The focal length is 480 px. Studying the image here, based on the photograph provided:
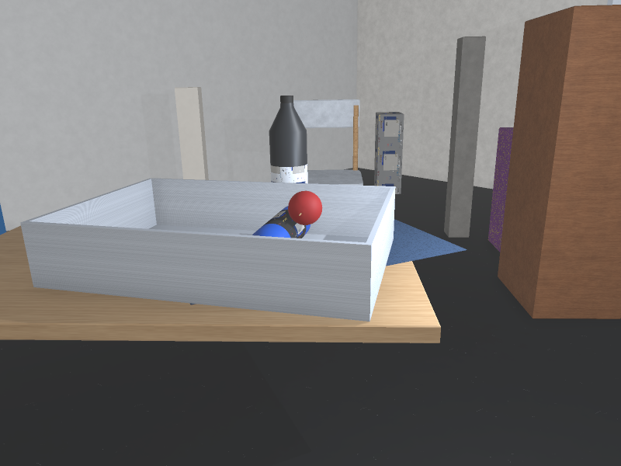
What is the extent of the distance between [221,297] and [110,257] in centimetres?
20.2

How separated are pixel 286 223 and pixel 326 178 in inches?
63.43

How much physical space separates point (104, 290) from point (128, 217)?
1.041 ft

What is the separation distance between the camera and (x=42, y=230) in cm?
81.5

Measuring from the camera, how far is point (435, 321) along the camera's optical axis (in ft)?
2.343

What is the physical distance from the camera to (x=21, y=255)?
1.021 m

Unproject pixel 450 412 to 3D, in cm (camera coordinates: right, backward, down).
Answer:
(41.8, -143.8, 53.4)

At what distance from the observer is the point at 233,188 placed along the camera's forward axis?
1134mm

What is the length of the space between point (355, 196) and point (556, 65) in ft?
3.880

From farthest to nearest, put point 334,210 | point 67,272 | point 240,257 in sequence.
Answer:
point 334,210 → point 67,272 → point 240,257

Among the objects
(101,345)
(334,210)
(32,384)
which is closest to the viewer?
(334,210)

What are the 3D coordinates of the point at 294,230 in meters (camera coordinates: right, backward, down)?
(-0.032, -0.965, -0.005)

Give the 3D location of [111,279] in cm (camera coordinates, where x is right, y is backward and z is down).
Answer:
(-33.5, -81.0, 7.9)

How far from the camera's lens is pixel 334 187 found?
1072 millimetres

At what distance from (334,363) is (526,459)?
66.3 cm

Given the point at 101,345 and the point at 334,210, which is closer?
the point at 334,210

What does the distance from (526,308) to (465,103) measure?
1288 mm

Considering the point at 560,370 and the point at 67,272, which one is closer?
the point at 67,272

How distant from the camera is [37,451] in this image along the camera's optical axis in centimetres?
131.2

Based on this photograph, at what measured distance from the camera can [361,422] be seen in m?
1.403

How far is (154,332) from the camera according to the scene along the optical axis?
72.4cm

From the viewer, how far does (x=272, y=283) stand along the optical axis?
73.6 centimetres
